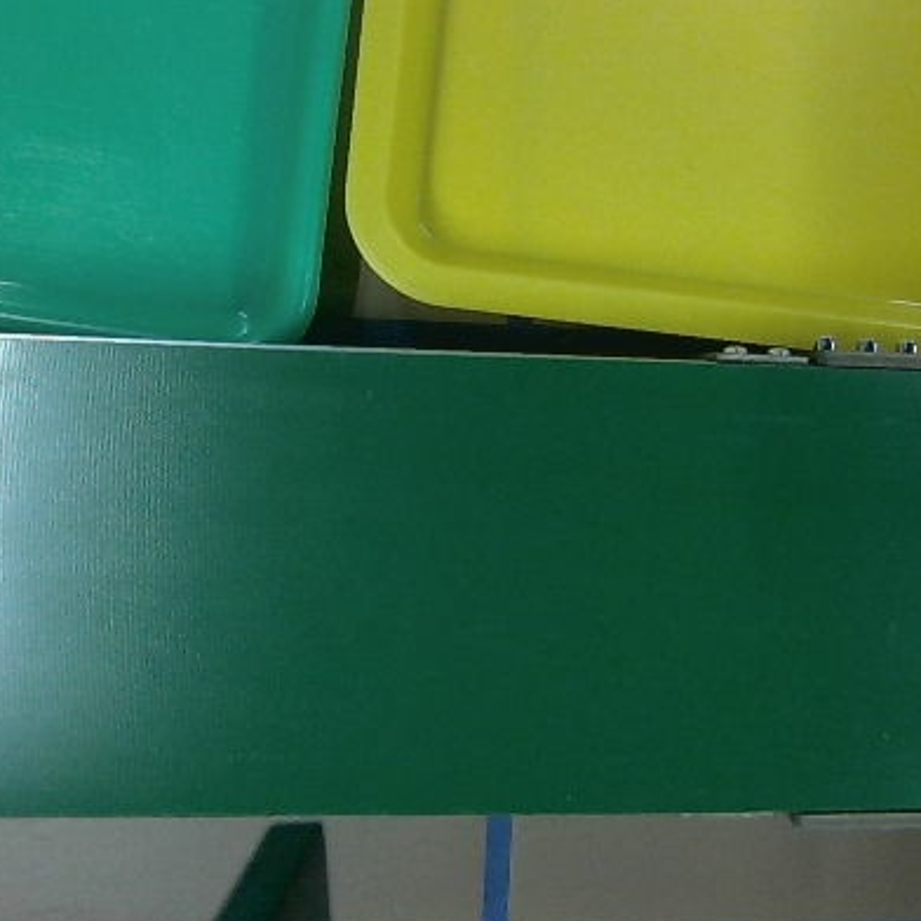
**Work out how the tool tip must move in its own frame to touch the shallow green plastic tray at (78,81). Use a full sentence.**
Measured from the fingertips in the gripper's frame, the shallow green plastic tray at (78,81) lies 0.188 m to the left, 0.162 m up and 0.247 m forward.

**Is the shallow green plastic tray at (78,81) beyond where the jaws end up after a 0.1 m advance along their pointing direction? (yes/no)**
Yes

